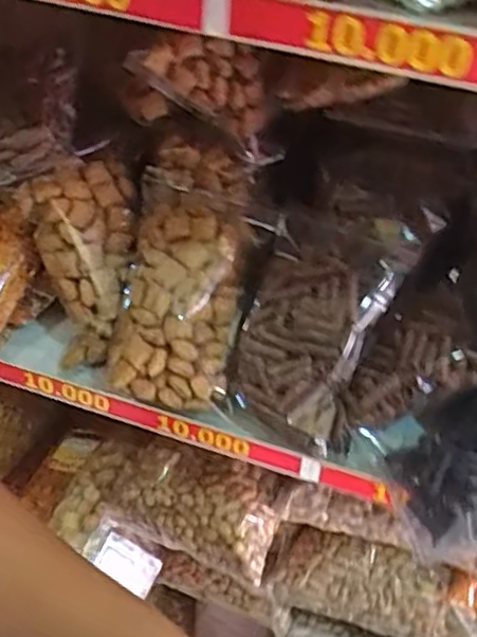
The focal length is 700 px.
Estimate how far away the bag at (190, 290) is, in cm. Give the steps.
Opposite edges: (215, 138), (159, 406)
True size ≈ 25.4 cm
Apparent size = √((215 - 159)² + (406 - 138)²) = 274 px
Depth = focal length × true size / apparent size = 700 × 25.4 / 274 = 64.9 cm
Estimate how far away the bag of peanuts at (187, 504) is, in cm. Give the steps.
Opposite edges: (103, 483), (270, 547)
True size ≈ 20.1 cm
Apparent size = √((270 - 103)² + (547 - 483)²) = 179 px
Depth = focal length × true size / apparent size = 700 × 20.1 / 179 = 78.6 cm
